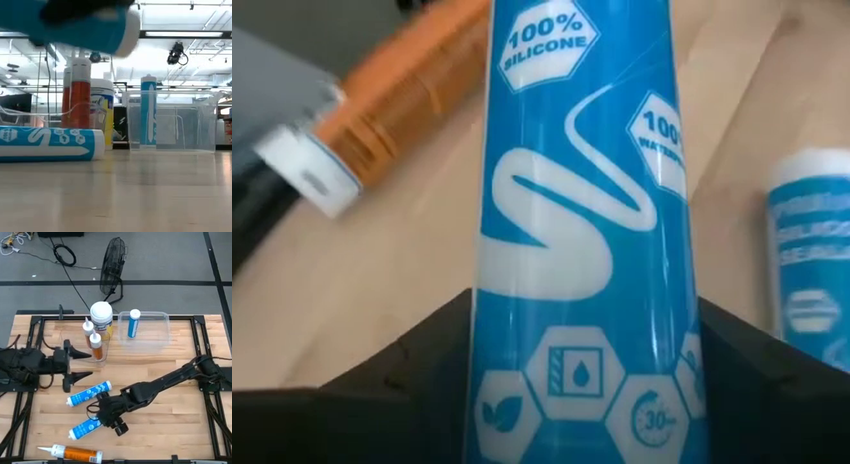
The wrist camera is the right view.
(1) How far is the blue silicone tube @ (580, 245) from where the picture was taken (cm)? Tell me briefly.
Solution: 7.5 centimeters, roughly.
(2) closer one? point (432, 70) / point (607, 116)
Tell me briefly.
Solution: point (607, 116)
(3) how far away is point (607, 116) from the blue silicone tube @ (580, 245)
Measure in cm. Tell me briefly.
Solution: Straight line: 2.6 centimeters.
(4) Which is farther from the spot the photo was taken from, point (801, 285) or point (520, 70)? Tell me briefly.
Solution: Point (801, 285), I'd say.
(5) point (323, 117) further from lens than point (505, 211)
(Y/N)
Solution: Y.
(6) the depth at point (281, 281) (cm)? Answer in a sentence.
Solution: It's 21.8 centimeters away.
